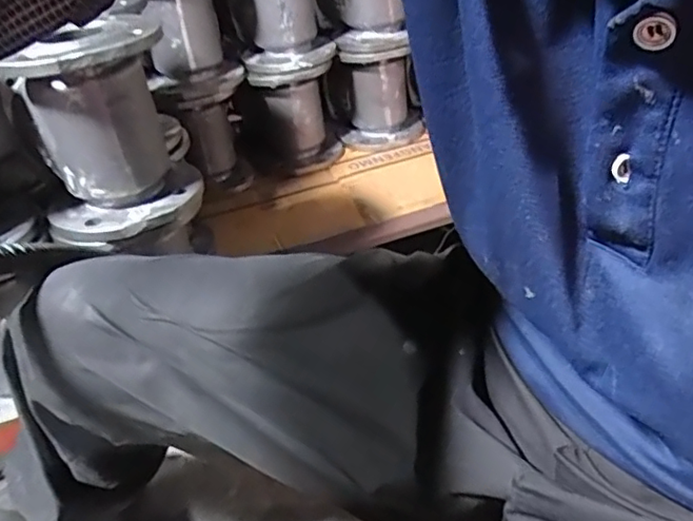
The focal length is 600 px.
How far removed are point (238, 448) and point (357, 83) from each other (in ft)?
2.898

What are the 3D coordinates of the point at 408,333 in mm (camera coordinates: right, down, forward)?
(42, 50, 409)

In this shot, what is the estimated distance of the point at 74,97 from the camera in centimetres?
60.1

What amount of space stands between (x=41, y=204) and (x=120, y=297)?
53.8cm

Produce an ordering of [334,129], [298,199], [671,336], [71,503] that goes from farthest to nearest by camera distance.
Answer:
[334,129], [298,199], [71,503], [671,336]

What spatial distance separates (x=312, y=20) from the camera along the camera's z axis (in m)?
1.100

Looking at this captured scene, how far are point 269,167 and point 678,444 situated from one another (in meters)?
1.045

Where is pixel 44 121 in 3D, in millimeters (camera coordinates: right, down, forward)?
(-313, -144, 621)

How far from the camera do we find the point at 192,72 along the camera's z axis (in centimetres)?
102.3

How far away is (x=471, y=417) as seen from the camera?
357 mm

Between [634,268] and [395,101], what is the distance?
102.8cm

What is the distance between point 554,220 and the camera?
0.230 meters

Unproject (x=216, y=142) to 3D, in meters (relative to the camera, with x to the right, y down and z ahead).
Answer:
(-0.243, -0.219, 1.120)

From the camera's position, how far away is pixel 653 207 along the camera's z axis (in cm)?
20.3

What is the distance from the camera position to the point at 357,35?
3.709ft

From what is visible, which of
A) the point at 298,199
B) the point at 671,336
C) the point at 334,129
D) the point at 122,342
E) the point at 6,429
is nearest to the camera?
the point at 671,336

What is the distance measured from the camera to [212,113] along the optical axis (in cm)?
109.0

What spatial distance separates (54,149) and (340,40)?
64.5cm

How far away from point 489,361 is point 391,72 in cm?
87.5

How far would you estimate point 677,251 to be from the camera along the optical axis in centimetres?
20.6

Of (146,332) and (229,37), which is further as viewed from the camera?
(229,37)

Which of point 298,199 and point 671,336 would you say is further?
point 298,199
